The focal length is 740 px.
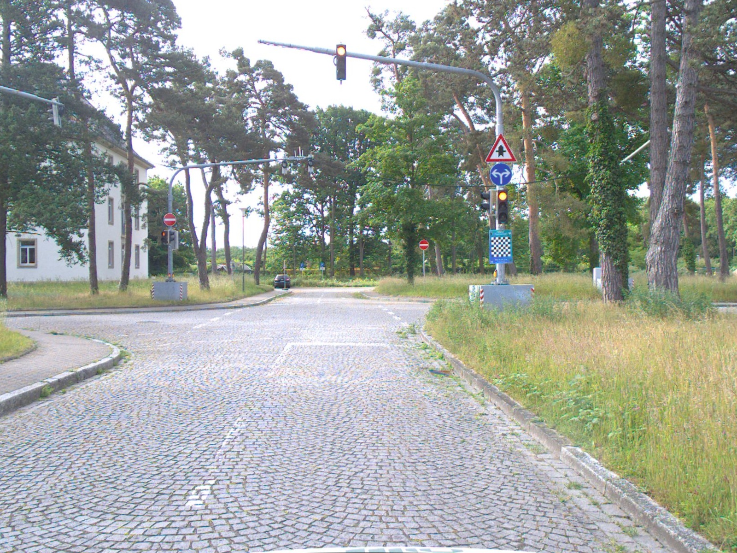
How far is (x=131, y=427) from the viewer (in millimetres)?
7626

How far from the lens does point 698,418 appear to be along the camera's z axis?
562 cm

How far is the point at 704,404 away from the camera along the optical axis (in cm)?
555

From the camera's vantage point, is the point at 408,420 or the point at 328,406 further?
the point at 328,406

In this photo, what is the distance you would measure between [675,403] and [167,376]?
7906 millimetres

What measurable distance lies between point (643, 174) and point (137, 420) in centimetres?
4687

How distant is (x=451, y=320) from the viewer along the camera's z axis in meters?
15.8

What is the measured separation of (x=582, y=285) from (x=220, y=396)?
31899 millimetres

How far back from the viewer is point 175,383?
10.4 m

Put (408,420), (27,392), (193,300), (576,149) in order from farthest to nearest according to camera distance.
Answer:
(576,149)
(193,300)
(27,392)
(408,420)

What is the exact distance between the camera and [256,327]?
69.5ft

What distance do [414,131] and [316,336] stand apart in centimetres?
3606

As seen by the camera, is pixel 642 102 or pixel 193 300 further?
pixel 193 300

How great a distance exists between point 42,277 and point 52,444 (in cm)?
5652

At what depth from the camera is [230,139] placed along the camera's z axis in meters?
41.3

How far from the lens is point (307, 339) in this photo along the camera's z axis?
56.8 ft

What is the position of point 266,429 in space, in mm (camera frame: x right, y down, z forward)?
(-1029, 1468, 7476)

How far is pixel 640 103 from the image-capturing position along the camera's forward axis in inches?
923

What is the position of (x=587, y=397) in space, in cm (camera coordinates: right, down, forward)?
(222, 116, 755)

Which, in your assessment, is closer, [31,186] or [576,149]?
[31,186]

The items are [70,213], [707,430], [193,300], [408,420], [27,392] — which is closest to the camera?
[707,430]

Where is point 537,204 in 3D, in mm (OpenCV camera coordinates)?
(9144, -3714, 40151)

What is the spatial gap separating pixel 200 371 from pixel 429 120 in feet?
136
